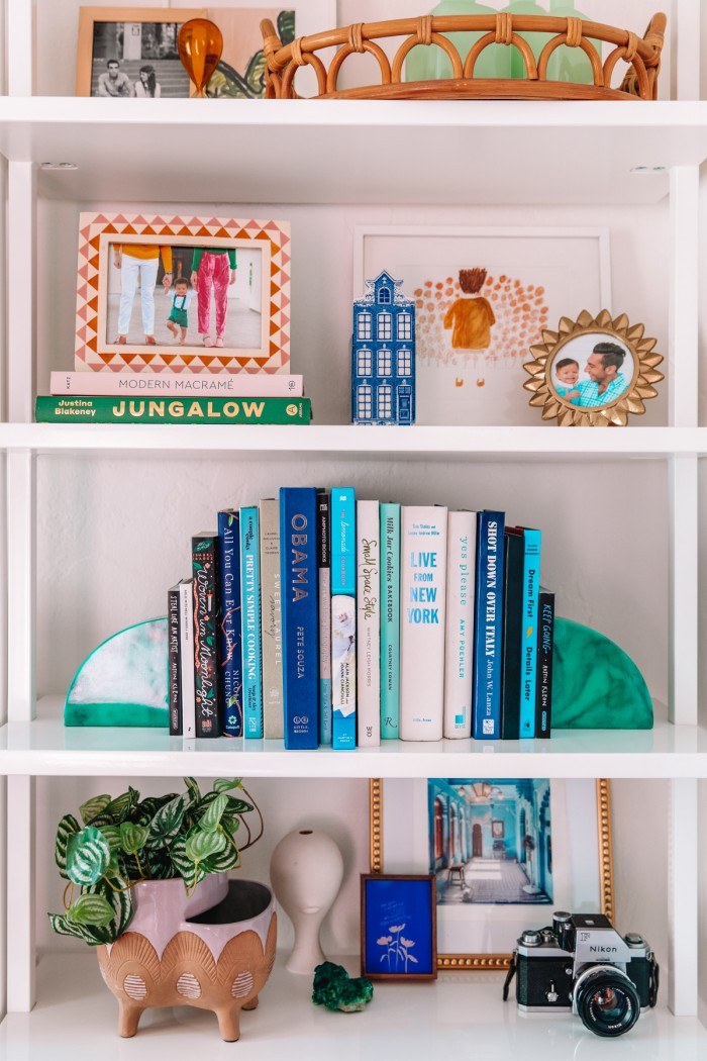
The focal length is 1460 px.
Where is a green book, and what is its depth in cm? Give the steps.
Position in the image: (173, 409)
Edge pixels: (35, 409), (311, 411)
Apparent size = √((311 − 35)² + (411 − 409)²) = 276 px
True size ≈ 26.3 cm
Depth = focal length × true size ÷ apparent size = 1460 × 26.3 ÷ 276 = 139.1 cm
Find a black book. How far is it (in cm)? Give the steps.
Position in the image: (513, 634)
Edge pixels: (511, 740), (513, 527)
Apparent size = √((513 − 511)² + (740 − 527)²) = 213 px
True size ≈ 21.0 cm
Depth = focal length × true size ÷ apparent size = 1460 × 21.0 ÷ 213 = 143.9 cm
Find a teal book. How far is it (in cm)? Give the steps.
Position in the image: (343, 616)
Edge pixels: (343, 487), (343, 748)
Apparent size = 748 − 487 = 261 px
True size ≈ 25.3 cm
Depth = focal length × true size ÷ apparent size = 1460 × 25.3 ÷ 261 = 141.5 cm
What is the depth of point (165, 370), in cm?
142.8
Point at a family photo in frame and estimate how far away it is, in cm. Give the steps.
Position in the image: (181, 293)
Edge pixels: (78, 289), (287, 297)
Apparent size = √((287 − 78)² + (297 − 289)²) = 209 px
True size ≈ 20.8 cm
Depth = focal length × true size ÷ apparent size = 1460 × 20.8 ÷ 209 = 145.3 cm
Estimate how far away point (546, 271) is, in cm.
158.4
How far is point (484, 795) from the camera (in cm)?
158.0
